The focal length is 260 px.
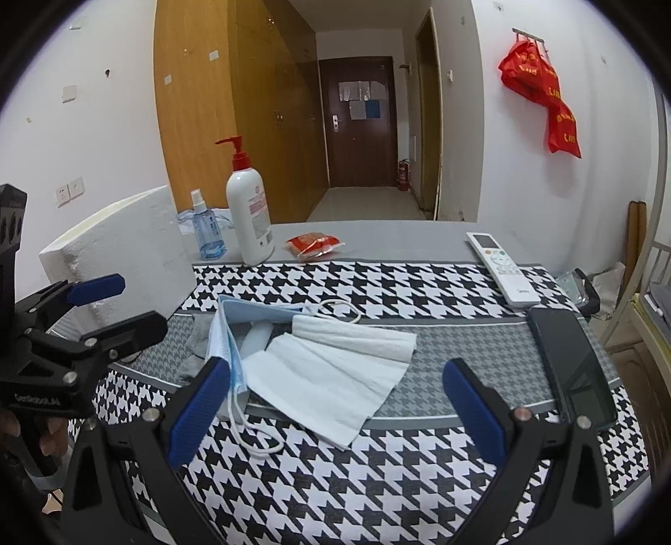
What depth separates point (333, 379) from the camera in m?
0.20

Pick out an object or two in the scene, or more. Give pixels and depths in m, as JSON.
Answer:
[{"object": "white remote", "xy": [501, 268], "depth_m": 0.290}, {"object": "white pump bottle", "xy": [250, 218], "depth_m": 0.346}, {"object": "blue face mask", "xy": [229, 331], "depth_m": 0.198}, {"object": "white foam box", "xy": [126, 256], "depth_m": 0.217}, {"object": "folded white cloth", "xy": [331, 369], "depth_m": 0.212}, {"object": "grey sock", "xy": [197, 336], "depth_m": 0.233}]

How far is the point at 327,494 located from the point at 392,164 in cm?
387.3

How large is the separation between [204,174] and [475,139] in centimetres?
154.3

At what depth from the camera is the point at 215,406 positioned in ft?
0.29

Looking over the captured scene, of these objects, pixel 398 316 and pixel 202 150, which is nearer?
pixel 398 316

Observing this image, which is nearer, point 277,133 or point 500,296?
point 500,296

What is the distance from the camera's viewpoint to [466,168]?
1.22 metres

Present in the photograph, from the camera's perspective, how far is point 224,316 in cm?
20.4

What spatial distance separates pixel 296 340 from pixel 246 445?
0.11 meters

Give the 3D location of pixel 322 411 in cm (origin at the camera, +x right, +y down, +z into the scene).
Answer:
(-1.0, 9.6, 17.9)

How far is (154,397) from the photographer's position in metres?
0.19

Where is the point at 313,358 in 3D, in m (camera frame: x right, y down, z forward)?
(-0.019, 0.065, 0.221)

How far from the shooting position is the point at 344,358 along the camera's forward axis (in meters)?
0.22

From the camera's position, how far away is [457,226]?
453mm

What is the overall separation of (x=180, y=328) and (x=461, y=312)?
1.102 feet

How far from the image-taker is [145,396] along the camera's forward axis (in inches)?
7.54

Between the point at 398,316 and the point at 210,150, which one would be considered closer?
the point at 398,316
